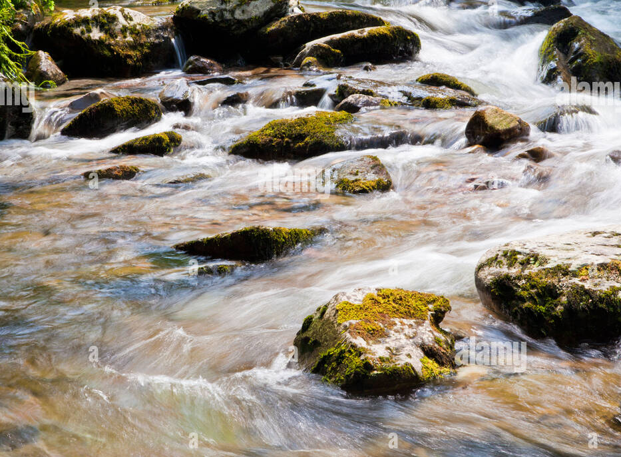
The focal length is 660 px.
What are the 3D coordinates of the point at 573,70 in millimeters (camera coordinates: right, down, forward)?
(4149, -2488, 10479)

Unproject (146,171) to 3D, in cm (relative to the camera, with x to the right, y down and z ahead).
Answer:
(-183, -63, 729)

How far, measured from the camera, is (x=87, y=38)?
1034 centimetres

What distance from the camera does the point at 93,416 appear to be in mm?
3094

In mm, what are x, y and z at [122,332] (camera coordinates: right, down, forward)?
(-1135, 627, 3966)

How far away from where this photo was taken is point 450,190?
6784 millimetres

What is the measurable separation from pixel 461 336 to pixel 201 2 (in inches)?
358

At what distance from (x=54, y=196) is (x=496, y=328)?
4471 mm

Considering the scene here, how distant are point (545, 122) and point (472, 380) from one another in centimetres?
594

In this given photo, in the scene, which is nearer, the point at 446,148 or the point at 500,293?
the point at 500,293

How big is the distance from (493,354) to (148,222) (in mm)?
3338

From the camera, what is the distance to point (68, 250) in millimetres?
5140

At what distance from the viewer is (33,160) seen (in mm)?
7608

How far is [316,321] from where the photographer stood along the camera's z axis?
3654mm

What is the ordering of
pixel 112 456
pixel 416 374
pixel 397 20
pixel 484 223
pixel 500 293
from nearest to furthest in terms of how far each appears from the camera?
pixel 112 456 → pixel 416 374 → pixel 500 293 → pixel 484 223 → pixel 397 20

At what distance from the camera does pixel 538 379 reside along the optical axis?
3498mm

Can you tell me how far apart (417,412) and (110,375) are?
161 cm

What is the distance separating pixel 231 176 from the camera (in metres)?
7.28

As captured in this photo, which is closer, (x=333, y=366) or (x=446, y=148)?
(x=333, y=366)

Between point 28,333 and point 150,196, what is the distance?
285cm

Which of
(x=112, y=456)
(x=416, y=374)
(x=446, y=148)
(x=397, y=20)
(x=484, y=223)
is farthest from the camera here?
(x=397, y=20)

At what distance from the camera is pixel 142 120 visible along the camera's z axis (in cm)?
877

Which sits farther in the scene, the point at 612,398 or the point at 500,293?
the point at 500,293
